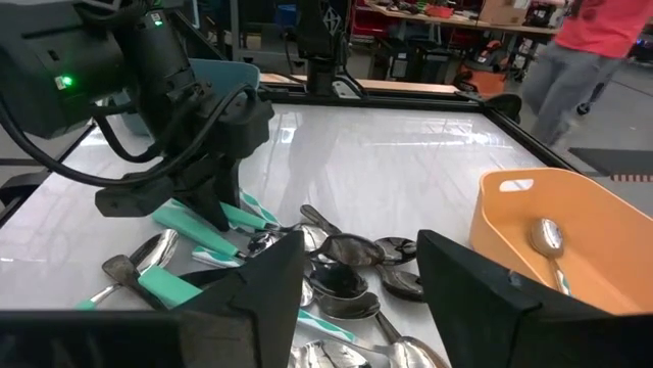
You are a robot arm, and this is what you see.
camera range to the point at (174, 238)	0.303 m
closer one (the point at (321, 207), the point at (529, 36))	The point at (321, 207)
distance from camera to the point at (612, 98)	3.952 m
